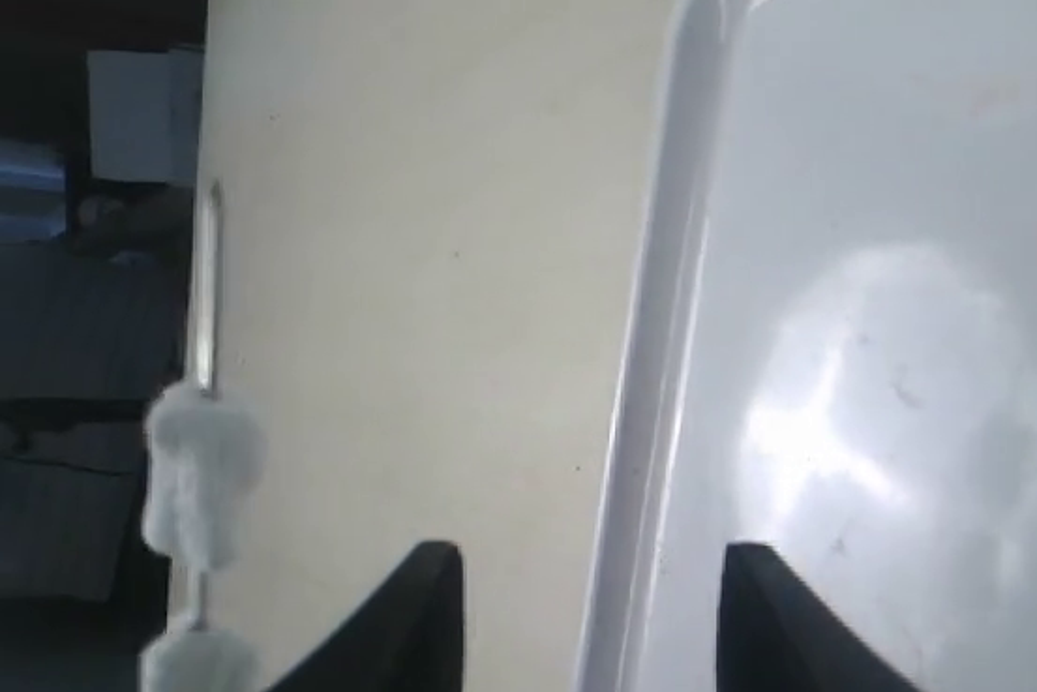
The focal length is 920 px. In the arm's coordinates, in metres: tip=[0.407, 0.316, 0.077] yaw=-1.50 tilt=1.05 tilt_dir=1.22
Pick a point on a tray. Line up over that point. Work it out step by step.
Tray: at (914, 349)
Where the gripper would land: (1002, 547)
Offset right in the picture ≈ -0.021 m
Offset up in the picture ≈ 0.036 m
Picture right, in the arm's axes = (cos(yaw), sin(yaw)) = (cos(-1.50), sin(-1.50)) = (0.071, -0.997)
Picture up, in the arm's axes = (-sin(yaw), cos(yaw)) = (0.997, 0.071)
Move = offset right × picture right + offset up × picture up = -0.021 × (0.071, -0.997) + 0.036 × (0.997, 0.071) = (0.034, 0.023) m
Goal = tip + move = (0.407, 0.316) + (0.034, 0.023) = (0.441, 0.339) m
Distance to move = √(0.034² + 0.023²) = 0.041 m
Lined up before the move (within 0.02 m)? 0.041 ≥ 0.02, so no
